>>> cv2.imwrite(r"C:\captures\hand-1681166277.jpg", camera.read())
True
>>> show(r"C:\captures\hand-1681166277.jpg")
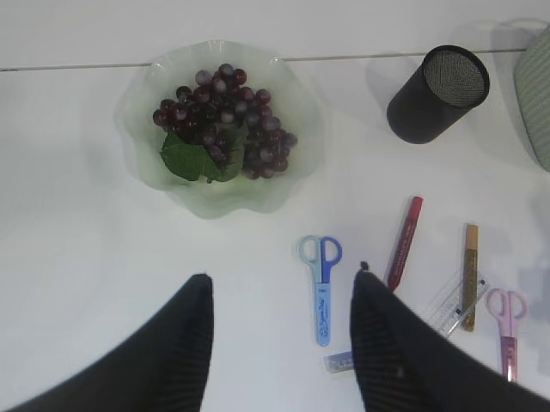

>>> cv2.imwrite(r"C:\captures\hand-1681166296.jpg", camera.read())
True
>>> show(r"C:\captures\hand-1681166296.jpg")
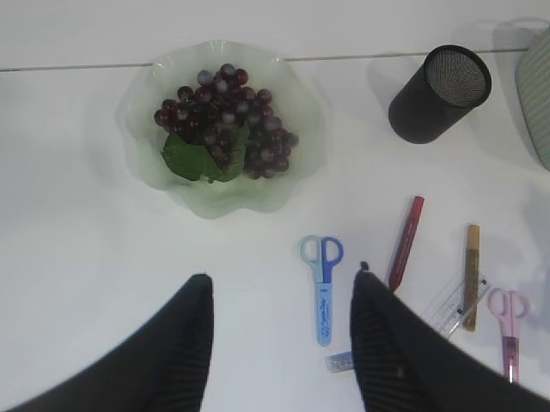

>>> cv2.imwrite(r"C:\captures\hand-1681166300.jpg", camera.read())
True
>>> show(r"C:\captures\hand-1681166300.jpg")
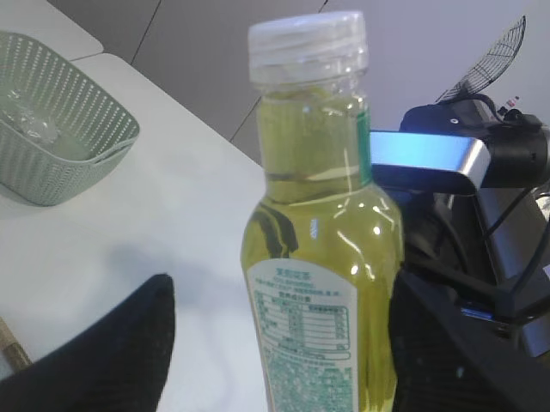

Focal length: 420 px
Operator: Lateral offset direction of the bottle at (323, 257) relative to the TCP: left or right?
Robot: right
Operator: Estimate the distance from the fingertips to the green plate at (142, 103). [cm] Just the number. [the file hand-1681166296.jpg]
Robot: 40.3
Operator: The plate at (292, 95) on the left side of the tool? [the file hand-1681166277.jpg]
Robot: Nope
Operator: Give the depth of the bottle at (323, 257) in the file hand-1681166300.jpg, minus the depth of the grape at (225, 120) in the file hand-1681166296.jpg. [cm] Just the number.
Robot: -36.8
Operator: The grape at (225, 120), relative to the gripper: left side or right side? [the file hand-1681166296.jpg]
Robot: left
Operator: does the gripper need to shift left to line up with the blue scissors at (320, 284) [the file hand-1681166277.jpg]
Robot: Nope
